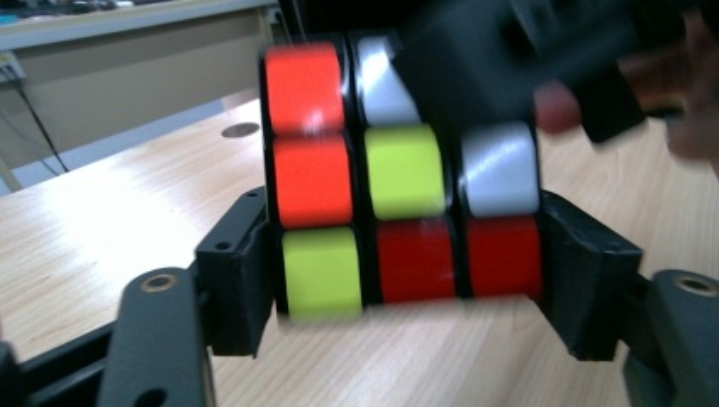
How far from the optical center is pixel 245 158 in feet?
1.320

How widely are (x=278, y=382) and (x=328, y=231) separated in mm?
139

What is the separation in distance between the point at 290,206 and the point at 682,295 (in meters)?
0.073

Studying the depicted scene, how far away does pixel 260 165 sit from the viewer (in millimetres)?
386

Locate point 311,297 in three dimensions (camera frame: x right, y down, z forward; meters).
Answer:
(-0.010, 0.020, 0.079)

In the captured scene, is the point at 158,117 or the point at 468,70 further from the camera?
the point at 158,117

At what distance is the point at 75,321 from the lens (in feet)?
0.747

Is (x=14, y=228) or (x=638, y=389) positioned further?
(x=14, y=228)

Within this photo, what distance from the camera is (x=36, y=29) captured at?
46.07 inches

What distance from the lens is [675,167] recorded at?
0.321 m

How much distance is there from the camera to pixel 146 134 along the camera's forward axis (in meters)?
1.543

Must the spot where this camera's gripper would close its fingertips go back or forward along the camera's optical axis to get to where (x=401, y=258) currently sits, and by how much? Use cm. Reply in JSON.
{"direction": "back", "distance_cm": 3.4}

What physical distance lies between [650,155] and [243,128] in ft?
1.469

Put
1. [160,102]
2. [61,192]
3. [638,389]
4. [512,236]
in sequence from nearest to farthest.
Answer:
[638,389]
[512,236]
[61,192]
[160,102]

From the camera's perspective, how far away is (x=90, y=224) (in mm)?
318

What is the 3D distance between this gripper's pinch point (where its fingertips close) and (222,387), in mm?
136

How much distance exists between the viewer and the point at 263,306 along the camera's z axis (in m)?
0.081

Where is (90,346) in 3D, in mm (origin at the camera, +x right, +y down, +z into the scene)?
(-48, 25, 65)

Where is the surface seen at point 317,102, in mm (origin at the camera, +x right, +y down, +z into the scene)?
(-9, -21, 78)

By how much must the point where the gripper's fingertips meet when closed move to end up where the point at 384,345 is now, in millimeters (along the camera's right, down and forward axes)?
(4, 69, 84)

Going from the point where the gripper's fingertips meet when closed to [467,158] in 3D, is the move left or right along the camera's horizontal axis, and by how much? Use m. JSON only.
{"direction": "right", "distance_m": 0.018}

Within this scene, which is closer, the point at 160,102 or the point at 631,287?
the point at 631,287

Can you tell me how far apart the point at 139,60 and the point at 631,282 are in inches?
68.67

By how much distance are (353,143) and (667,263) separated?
25.1 centimetres

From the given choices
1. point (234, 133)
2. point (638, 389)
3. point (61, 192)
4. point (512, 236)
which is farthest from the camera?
point (234, 133)

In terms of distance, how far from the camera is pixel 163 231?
301 mm
